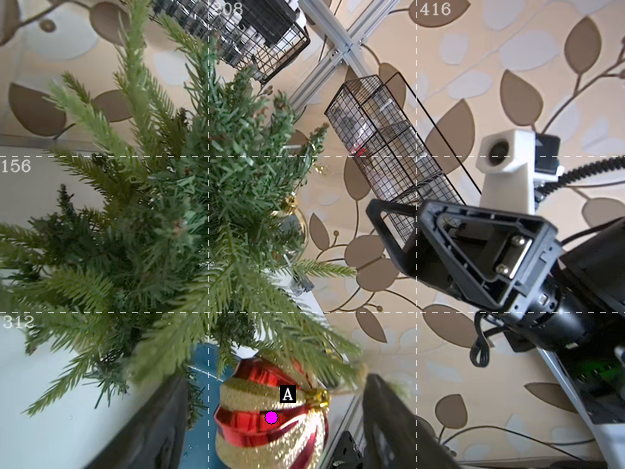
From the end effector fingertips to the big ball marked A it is 6.7 cm.
